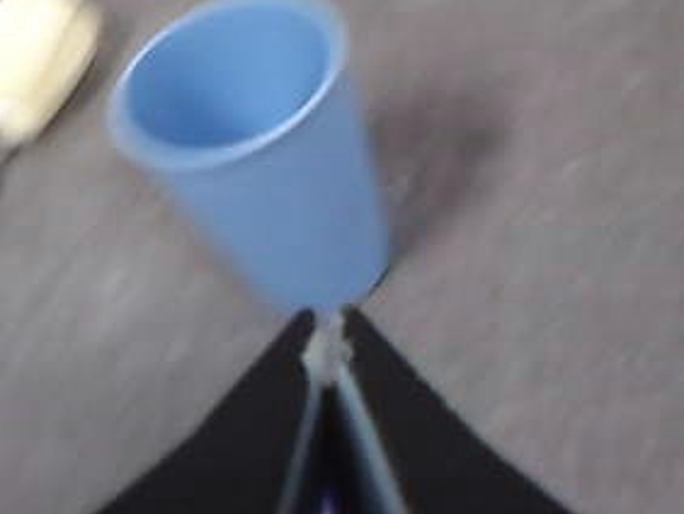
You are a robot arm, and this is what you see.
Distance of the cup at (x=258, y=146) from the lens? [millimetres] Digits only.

332

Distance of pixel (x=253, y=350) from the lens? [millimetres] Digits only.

420

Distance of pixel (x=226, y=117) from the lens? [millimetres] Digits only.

410

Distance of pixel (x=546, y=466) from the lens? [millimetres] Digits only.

357

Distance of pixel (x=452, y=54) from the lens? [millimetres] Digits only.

489

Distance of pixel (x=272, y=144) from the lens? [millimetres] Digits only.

333

